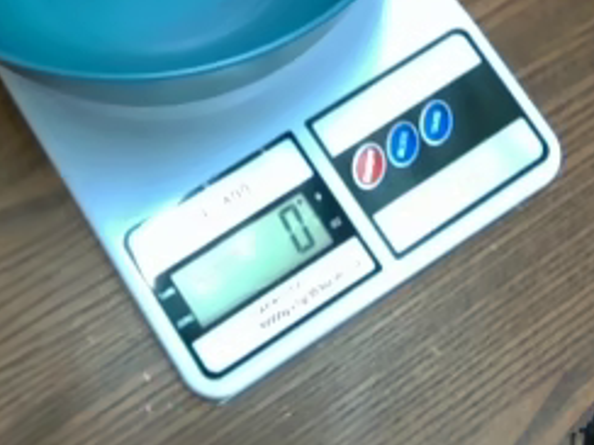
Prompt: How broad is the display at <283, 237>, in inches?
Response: 0.8 in

